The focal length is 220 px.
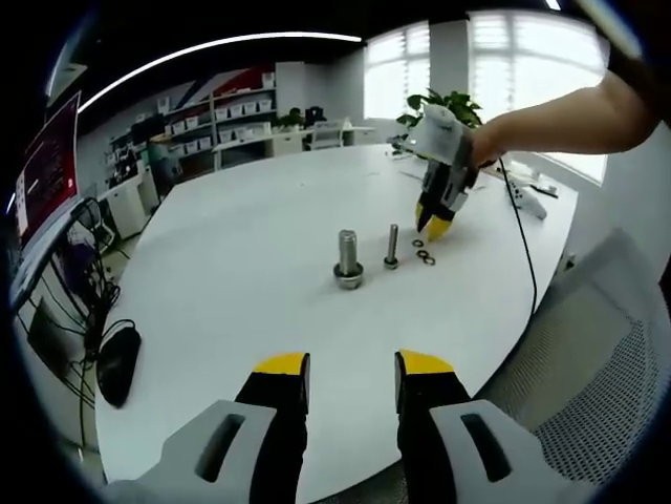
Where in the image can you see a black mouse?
(114, 369)

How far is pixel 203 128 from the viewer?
11.853 feet

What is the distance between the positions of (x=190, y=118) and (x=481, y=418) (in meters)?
5.83

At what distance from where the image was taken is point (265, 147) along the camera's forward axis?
2.99m

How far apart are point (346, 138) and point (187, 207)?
308.7 cm

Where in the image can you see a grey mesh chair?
[599,378]

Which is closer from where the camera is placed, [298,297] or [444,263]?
[298,297]

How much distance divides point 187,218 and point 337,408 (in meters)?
0.56

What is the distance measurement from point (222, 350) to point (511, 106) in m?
2.72

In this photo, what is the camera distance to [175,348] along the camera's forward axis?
0.592ft

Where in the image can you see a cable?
[529, 263]

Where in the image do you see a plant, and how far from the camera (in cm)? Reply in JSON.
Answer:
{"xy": [458, 110], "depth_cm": 72.0}

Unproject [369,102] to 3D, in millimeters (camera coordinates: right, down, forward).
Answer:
(399, -2943, 3533)

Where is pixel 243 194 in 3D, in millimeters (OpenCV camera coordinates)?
(-297, -171, 561)

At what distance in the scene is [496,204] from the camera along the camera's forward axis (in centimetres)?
50.6

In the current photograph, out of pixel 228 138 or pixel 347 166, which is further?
pixel 228 138

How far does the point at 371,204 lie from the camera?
473 millimetres

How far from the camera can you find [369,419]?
0.14 meters

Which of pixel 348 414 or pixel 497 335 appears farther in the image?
pixel 497 335

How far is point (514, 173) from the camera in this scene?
90.7 cm

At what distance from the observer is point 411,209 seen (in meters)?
0.45
